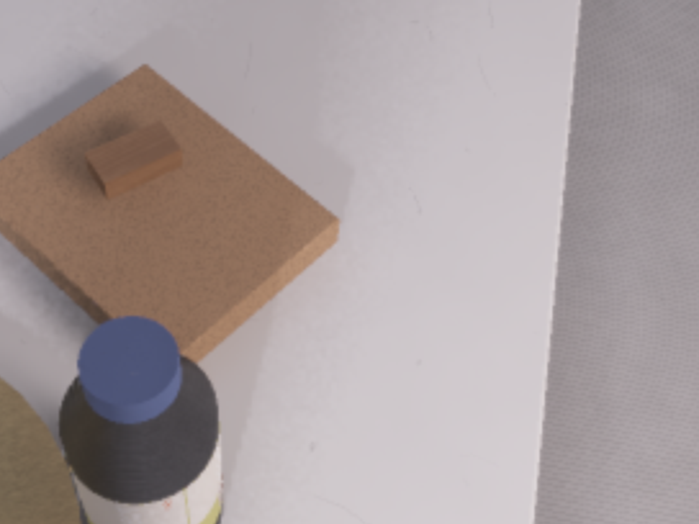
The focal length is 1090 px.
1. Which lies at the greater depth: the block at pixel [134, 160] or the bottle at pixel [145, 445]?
block
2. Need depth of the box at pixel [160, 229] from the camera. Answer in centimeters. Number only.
49.1
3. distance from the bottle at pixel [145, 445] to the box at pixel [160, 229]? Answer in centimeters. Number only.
16.4
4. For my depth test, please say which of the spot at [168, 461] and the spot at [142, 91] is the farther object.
spot at [142, 91]
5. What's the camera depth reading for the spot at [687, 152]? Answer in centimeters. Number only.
165.0
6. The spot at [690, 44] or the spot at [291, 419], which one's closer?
spot at [291, 419]
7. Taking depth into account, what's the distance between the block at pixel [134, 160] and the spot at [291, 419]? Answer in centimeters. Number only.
13.6
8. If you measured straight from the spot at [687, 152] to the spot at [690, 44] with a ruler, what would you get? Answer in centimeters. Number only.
23.3
